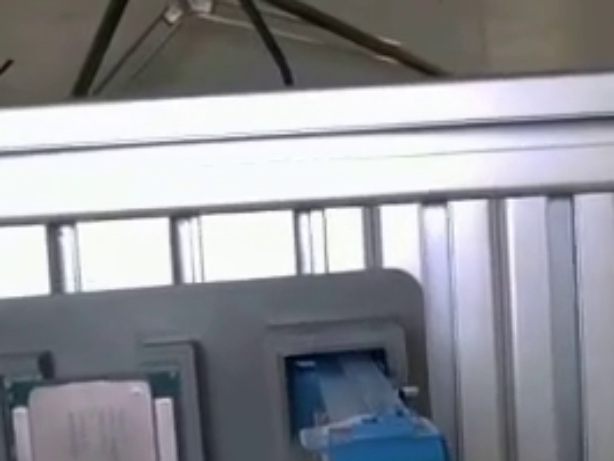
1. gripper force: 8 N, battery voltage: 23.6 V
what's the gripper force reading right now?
8 N
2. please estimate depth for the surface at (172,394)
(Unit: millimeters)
About 270 millimeters.
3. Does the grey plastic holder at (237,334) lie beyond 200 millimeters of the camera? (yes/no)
Yes.
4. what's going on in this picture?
a grey plastic holder with a metal-topped chip and a blue object in it sits on a ridged silver metal surface, with some dark cables or rods behind.
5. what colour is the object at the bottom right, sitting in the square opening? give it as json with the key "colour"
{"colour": "blue"}
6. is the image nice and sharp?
no, it's a bit blurry
